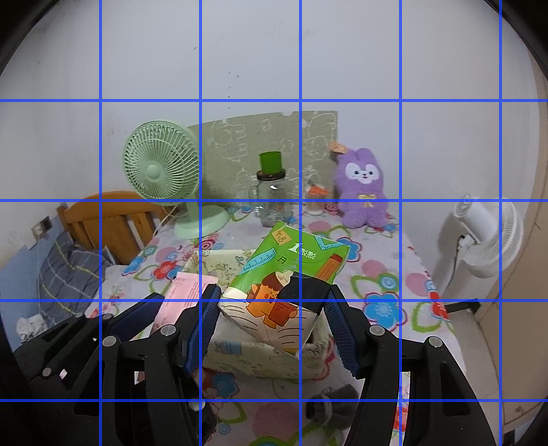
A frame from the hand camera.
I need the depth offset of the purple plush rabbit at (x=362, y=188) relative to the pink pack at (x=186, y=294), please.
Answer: How much farther the purple plush rabbit at (x=362, y=188) is than the pink pack at (x=186, y=294) from the camera: 13.4 inches.
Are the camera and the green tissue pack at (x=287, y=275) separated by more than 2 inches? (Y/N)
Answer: Y
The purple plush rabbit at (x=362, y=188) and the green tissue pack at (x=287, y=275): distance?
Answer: Straight-line distance, the purple plush rabbit at (x=362, y=188) to the green tissue pack at (x=287, y=275): 17.5 inches.
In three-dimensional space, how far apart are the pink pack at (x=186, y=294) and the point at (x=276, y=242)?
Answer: The 3D distance between the pink pack at (x=186, y=294) and the point at (x=276, y=242) comes to 3.0 inches.
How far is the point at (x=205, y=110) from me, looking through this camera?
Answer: The point at (x=205, y=110) appears at a camera distance of 20.7 inches.
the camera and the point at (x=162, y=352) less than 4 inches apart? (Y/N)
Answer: Y
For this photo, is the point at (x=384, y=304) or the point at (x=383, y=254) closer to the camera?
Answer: Of the point at (x=384, y=304) and the point at (x=383, y=254), the lower depth value goes to the point at (x=384, y=304).
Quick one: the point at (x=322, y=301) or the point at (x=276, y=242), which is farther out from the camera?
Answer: As for the point at (x=276, y=242) and the point at (x=322, y=301), the farther away is the point at (x=276, y=242).
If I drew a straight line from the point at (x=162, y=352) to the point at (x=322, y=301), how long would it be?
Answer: distance from the point at (x=162, y=352) to the point at (x=322, y=301) is roughly 3.1 inches
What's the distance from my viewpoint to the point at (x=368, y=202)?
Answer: The camera sees the point at (x=368, y=202) at a depth of 18.7 inches.
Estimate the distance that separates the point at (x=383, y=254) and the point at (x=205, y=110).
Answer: The actual distance between the point at (x=383, y=254) and the point at (x=205, y=110) is close to 24.1 inches.
